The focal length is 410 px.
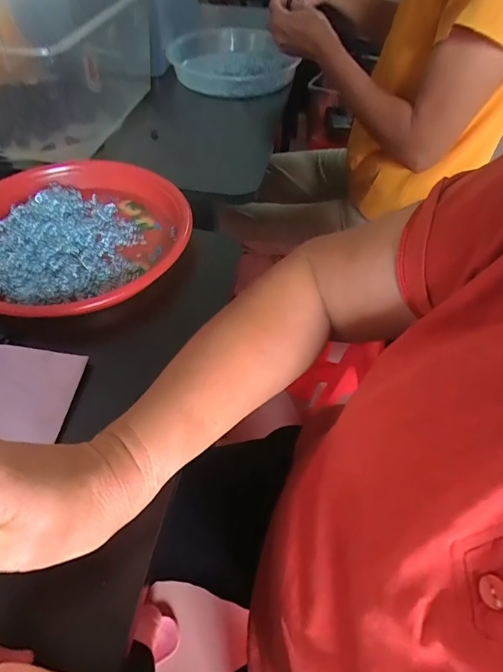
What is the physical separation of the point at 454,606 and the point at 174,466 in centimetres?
15.6

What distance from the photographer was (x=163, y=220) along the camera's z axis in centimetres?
46.0

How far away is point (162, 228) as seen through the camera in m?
0.452

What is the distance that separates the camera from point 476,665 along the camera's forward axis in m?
0.161

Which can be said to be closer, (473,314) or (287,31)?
(473,314)

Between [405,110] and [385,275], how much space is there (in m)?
0.486

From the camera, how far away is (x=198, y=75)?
0.663m

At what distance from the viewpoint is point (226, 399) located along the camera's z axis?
10.80 inches

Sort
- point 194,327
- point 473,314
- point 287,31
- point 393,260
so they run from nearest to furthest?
point 473,314 → point 393,260 → point 194,327 → point 287,31

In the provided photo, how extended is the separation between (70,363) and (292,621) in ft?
0.813

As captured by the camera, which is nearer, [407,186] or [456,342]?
[456,342]

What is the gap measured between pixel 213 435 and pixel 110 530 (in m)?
0.082

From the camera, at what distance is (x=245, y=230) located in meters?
0.836

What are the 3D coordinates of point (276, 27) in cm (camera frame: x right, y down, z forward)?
(3.7, -46.0, 60.7)

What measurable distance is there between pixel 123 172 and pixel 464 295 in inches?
16.23

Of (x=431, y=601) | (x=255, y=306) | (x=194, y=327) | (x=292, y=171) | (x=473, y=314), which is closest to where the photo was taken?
(x=431, y=601)

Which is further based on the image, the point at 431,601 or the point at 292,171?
the point at 292,171

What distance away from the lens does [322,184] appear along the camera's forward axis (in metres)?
0.889

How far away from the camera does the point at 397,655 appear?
19.1 centimetres

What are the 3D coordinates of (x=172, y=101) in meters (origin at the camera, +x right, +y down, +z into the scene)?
(-0.140, -0.417, 0.725)

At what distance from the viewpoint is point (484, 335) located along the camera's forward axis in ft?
0.669

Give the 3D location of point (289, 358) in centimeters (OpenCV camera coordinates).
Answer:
(2.9, 1.7, 30.8)

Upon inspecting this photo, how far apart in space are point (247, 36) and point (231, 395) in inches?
27.50
